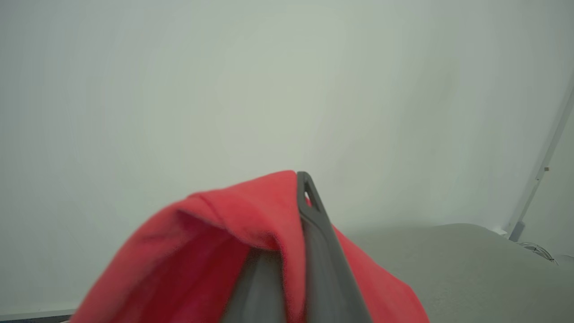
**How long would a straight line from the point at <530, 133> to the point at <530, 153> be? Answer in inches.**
3.3 inches.

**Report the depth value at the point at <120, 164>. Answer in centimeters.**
38.7 centimeters.

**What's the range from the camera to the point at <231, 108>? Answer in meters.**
0.402 meters.

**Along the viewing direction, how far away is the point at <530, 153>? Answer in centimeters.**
73.3 centimeters.

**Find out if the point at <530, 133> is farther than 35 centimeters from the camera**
Yes.

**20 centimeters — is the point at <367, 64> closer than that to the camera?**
No.

